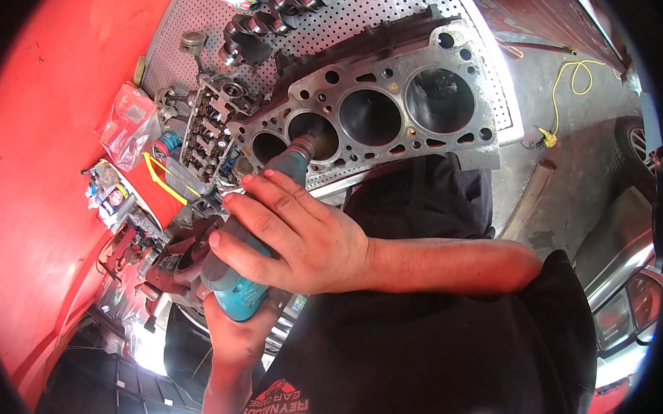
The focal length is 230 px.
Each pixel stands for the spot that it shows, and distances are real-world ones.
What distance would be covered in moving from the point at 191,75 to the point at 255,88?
25.0cm

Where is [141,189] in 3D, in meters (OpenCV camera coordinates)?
(-0.855, -0.090, 0.764)

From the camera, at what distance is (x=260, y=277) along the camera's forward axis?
0.496 feet

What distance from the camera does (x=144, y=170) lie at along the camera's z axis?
0.739 metres

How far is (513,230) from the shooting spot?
1.193m

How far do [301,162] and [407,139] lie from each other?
0.120m

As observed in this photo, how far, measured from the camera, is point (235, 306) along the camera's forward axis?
0.549ft

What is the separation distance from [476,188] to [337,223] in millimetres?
353

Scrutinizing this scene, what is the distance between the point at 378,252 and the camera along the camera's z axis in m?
0.219

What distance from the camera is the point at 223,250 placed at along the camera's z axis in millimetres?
143

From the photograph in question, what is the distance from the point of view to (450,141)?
0.217 m

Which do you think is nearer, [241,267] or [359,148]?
[241,267]

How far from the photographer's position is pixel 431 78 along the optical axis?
38.0cm

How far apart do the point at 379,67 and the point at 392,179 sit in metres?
0.403

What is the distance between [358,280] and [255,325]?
0.108 m

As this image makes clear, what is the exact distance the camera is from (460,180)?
405 millimetres

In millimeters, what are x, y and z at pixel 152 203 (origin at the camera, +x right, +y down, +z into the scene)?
(-831, -27, 826)

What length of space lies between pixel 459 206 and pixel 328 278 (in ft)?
1.035

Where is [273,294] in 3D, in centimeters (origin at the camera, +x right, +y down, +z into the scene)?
(-6.6, 9.9, 24.1)
